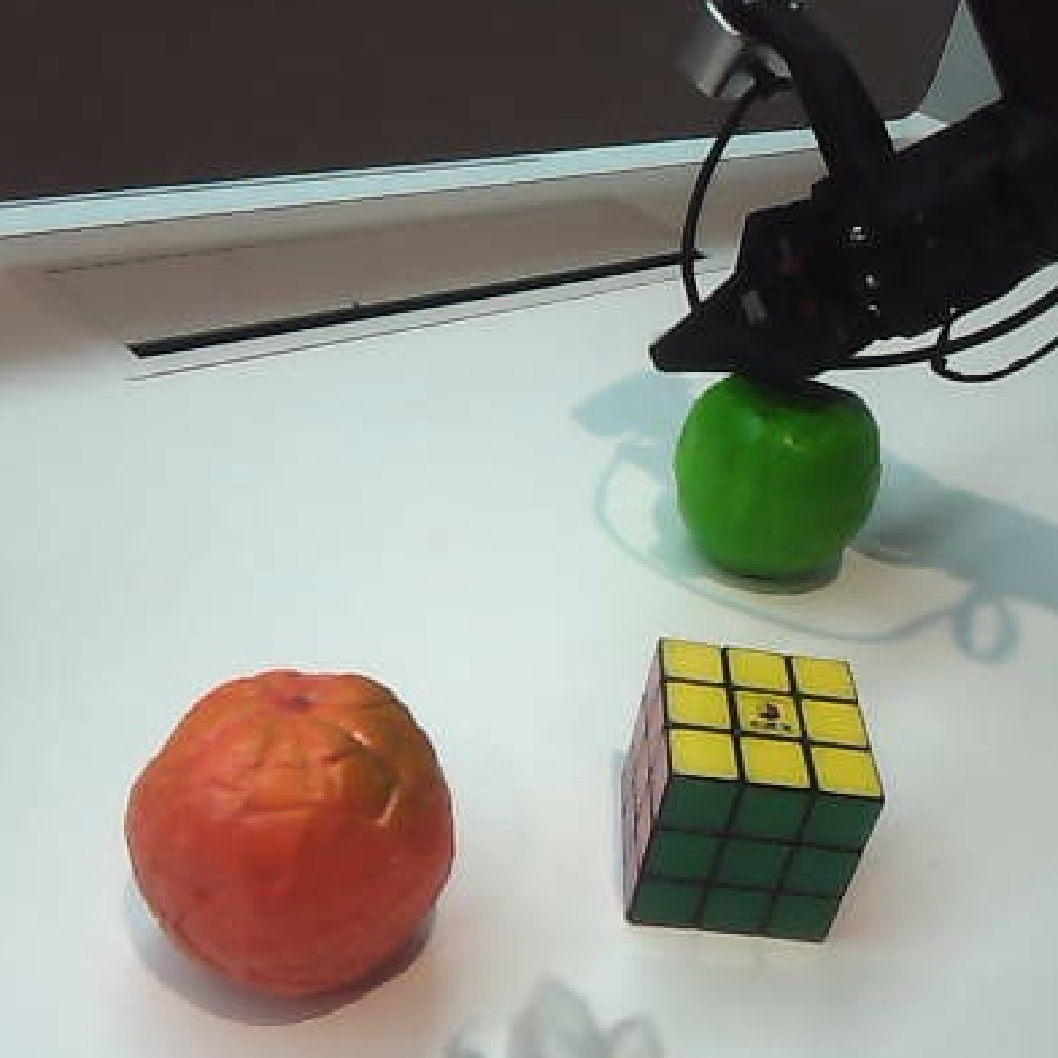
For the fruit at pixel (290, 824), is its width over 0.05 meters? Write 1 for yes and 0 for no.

1

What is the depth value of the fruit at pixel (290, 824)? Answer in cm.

Depth: 26.1 centimeters.

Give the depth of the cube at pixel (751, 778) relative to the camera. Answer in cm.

I'd estimate 30.9 centimeters.

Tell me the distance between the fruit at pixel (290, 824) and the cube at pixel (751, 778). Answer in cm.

About 11.4 centimeters.

